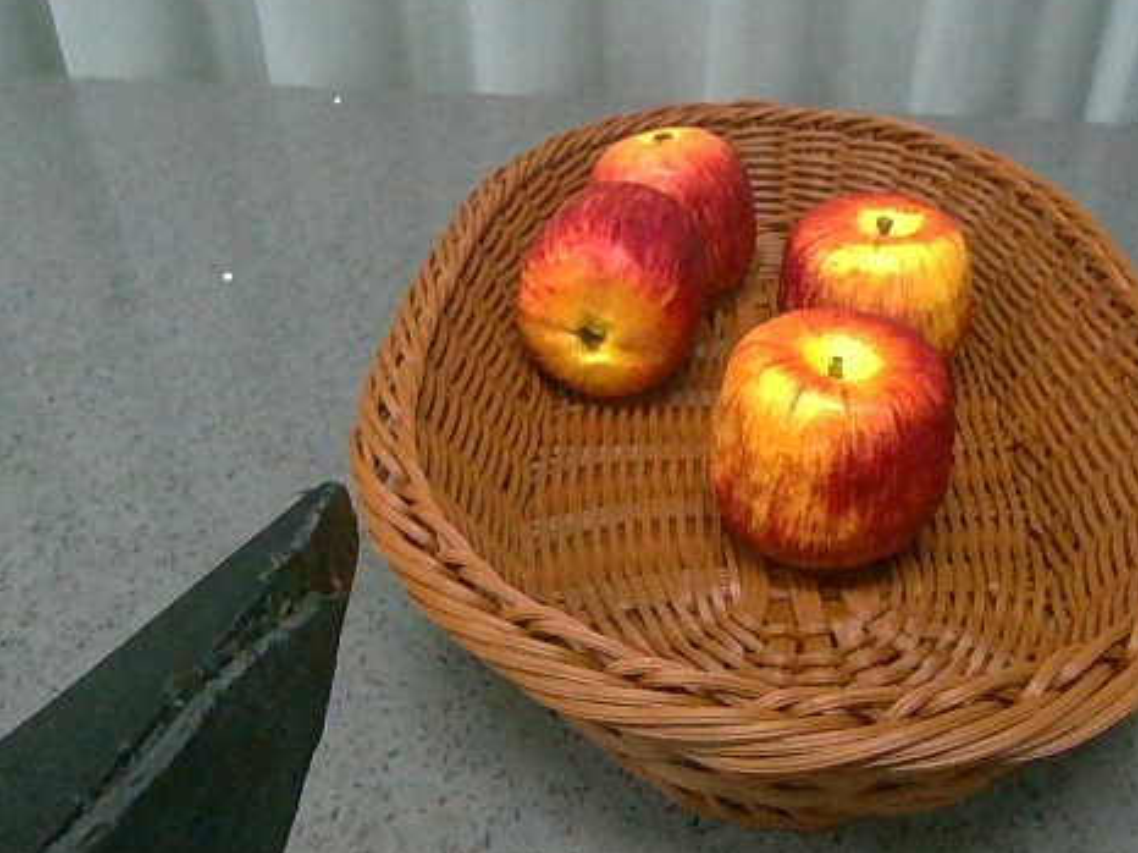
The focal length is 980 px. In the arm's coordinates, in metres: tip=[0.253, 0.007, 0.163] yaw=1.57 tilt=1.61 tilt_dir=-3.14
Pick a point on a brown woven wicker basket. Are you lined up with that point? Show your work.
Brown woven wicker basket: at (545, 521)
Where the gripper would land, going straight down: below the image
Offset right in the image ≈ -0.041 m
Offset up in the image ≈ 0.149 m
Image right, in the arm's axes = (cos(yaw), sin(yaw)) = (cos(1.57), sin(1.57)) = (0.001, 1.000)
Image up, in the arm's axes = (-sin(yaw), cos(yaw)) = (-1.000, 0.001)
Move = offset right × image right + offset up × image up = -0.041 × (0.001, 1.000) + 0.149 × (-1.000, 0.001) = (-0.149, -0.041) m
Target = tip + move = (0.253, 0.007) + (-0.149, -0.041) = (0.104, -0.034) m
Length of the move = √((-0.149)² + (-0.041)²) = 0.155 m
Lined up (within 0.02 m)? 0.155 ≥ 0.02, so no
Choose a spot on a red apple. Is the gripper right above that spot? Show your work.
Red apple: at (687, 162)
Where the gripper would land, going straight down: below the image
Offset right in the image ≈ 0.003 m
Offset up in the image ≈ 0.278 m
Image right, in the arm's axes = (cos(yaw), sin(yaw)) = (cos(1.57), sin(1.57)) = (0.001, 1.000)
Image up, in the arm's axes = (-sin(yaw), cos(yaw)) = (-1.000, 0.001)
Move = offset right × image right + offset up × image up = 0.003 × (0.001, 1.000) + 0.278 × (-1.000, 0.001) = (-0.278, 0.003) m
Target = tip + move = (0.253, 0.007) + (-0.278, 0.003) = (-0.025, 0.010) m
Length of the move = √((-0.278)² + 0.003²) = 0.278 m
Lined up (within 0.02 m)? 0.278 ≥ 0.02, so no
